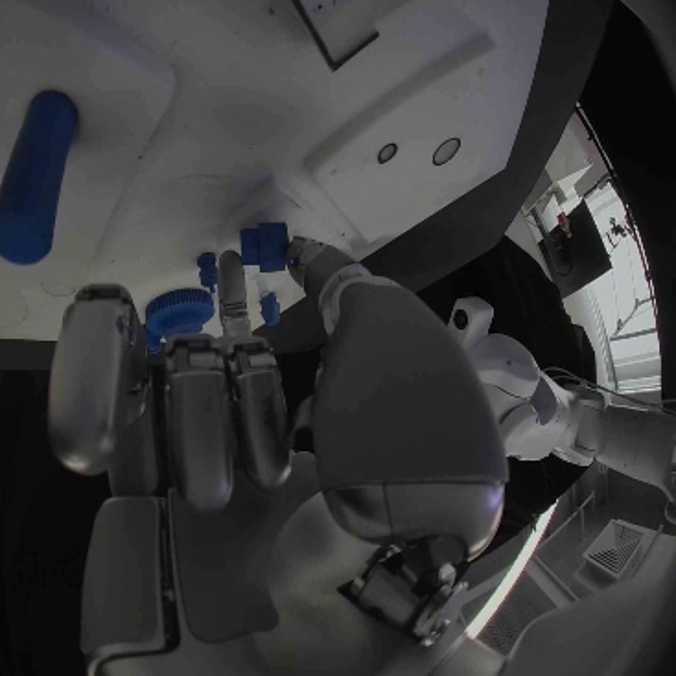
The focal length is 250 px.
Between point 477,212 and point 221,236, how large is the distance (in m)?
0.322

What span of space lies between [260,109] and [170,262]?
101 mm

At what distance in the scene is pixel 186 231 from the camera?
4.59 inches

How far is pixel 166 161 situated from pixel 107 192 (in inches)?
1.10

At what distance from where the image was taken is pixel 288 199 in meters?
0.126

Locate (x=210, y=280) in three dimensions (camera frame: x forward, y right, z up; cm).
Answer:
(14.4, -8.2, 2.9)

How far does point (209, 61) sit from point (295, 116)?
1.72 inches

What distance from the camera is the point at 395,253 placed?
30.3 centimetres

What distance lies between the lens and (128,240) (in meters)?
0.096

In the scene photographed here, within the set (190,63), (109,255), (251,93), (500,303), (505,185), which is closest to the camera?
(190,63)

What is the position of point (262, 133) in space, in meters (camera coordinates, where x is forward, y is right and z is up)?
(0.089, -0.031, 0.071)

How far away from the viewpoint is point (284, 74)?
0.230 ft

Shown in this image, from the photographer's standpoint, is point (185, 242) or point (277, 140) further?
point (185, 242)

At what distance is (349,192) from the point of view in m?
0.143

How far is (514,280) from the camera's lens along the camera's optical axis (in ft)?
3.976

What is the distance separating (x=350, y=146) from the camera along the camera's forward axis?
10.9cm

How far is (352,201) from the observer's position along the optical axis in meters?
0.153

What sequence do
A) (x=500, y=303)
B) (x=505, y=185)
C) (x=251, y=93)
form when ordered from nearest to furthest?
(x=251, y=93) < (x=505, y=185) < (x=500, y=303)

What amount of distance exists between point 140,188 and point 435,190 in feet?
0.681

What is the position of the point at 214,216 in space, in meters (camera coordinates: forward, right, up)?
(0.119, -0.067, 0.054)

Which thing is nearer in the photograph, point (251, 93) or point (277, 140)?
point (251, 93)

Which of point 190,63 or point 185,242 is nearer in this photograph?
point 190,63

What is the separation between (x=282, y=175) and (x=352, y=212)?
0.062 metres
